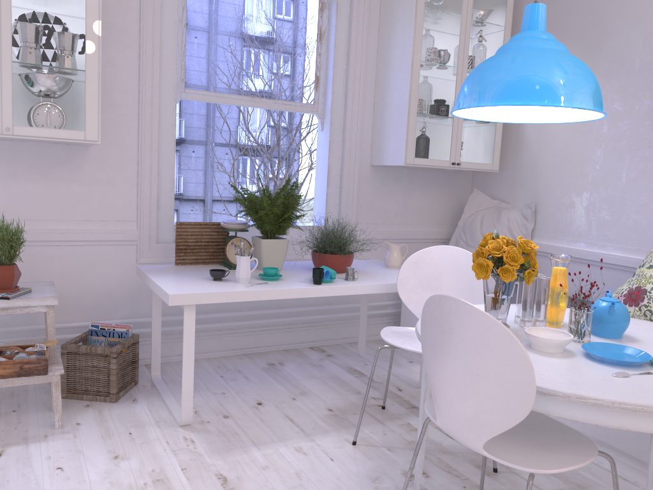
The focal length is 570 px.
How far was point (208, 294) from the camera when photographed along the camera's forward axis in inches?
95.5

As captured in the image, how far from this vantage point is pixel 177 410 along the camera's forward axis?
2.66 metres

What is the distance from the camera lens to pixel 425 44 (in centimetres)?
353

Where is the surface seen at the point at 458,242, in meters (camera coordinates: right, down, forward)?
(0.96, -0.02, 4.14)

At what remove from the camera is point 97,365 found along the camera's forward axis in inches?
107

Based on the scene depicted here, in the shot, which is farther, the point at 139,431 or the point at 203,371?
the point at 203,371

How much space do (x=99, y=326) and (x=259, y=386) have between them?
887mm

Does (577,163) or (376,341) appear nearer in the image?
(577,163)

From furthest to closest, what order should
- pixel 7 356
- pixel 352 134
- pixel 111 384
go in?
pixel 352 134 → pixel 111 384 → pixel 7 356

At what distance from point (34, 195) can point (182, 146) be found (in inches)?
147

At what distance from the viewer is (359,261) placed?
11.8ft

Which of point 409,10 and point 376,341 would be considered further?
point 376,341

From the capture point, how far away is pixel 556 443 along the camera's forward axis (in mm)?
1570

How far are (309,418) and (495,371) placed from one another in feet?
4.77

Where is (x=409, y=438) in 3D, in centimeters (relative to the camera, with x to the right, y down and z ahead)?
(37, 86, 253)

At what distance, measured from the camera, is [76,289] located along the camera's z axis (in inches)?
123

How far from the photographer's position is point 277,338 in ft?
12.3

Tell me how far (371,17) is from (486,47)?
796 millimetres

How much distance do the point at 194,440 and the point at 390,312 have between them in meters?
2.01

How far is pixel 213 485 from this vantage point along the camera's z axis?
2057 mm

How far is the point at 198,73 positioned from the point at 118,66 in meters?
0.50

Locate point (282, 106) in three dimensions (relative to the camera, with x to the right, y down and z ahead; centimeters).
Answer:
(-29, -90, 370)

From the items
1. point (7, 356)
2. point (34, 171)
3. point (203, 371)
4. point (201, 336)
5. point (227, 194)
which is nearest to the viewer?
point (7, 356)
